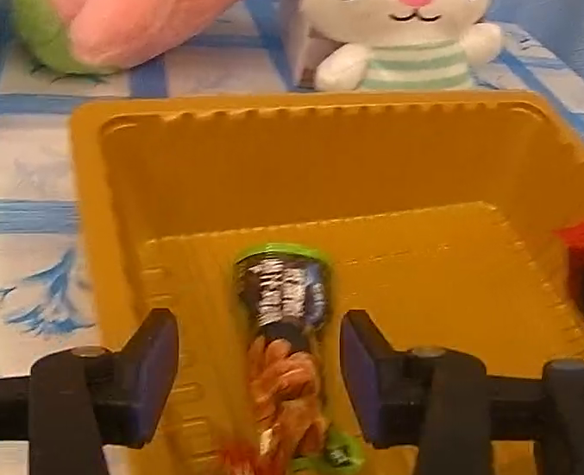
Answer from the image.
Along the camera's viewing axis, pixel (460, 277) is 34 centimetres out.
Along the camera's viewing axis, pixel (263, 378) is 25 centimetres out.
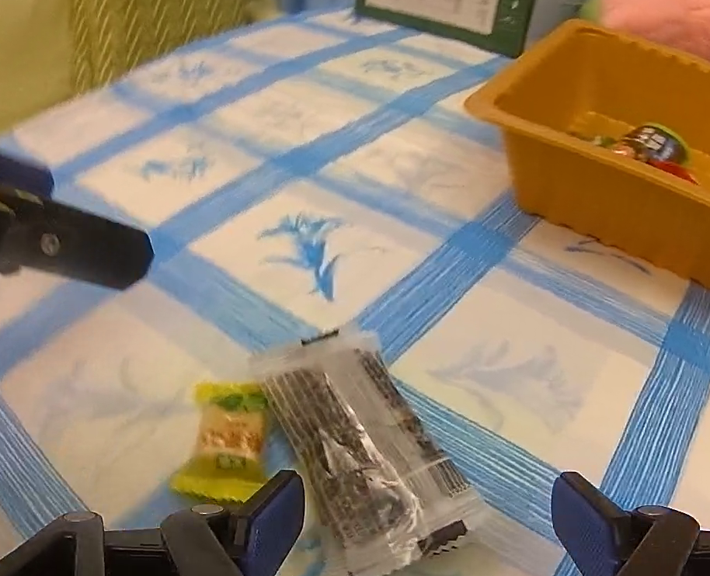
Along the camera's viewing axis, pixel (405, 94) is 42 centimetres out.
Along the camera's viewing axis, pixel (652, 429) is 20 centimetres out.
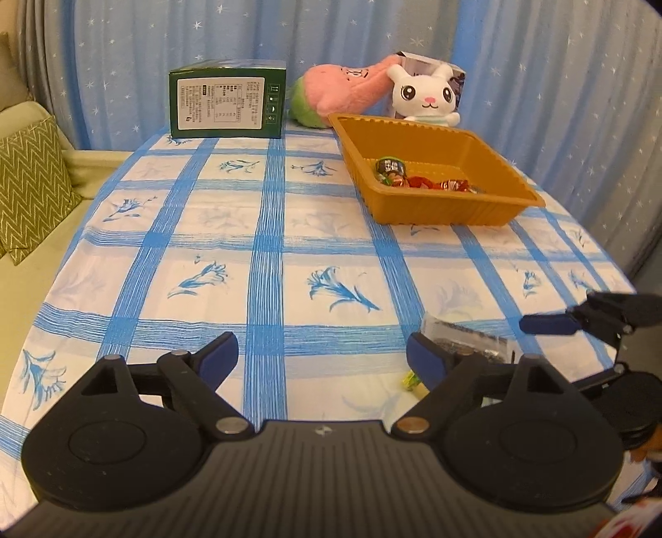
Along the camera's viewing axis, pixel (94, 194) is 88 centimetres out.
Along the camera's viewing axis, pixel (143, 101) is 83 centimetres out.
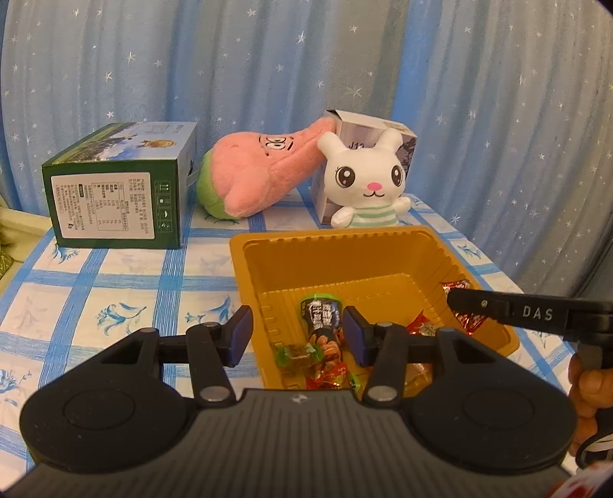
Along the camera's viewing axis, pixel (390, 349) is 8 centimetres out.
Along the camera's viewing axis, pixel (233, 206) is 37 centimetres out.
